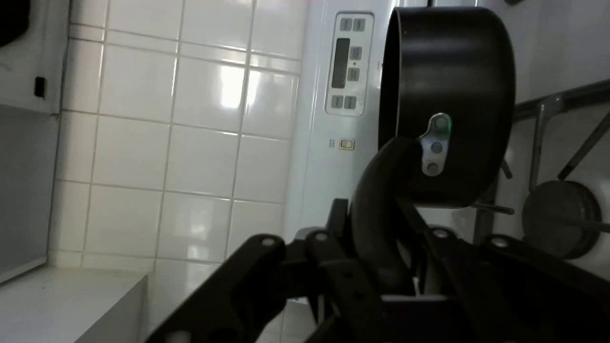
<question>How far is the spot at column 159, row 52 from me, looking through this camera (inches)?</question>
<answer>22.8 inches</answer>
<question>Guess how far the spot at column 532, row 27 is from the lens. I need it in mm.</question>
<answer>452 millimetres</answer>
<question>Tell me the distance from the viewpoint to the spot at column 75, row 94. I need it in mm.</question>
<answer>564 millimetres</answer>
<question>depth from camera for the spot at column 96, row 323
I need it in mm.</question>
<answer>404 millimetres</answer>
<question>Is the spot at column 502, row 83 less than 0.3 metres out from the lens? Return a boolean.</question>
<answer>true</answer>
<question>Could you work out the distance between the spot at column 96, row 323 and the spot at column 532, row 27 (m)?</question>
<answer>0.647 metres</answer>
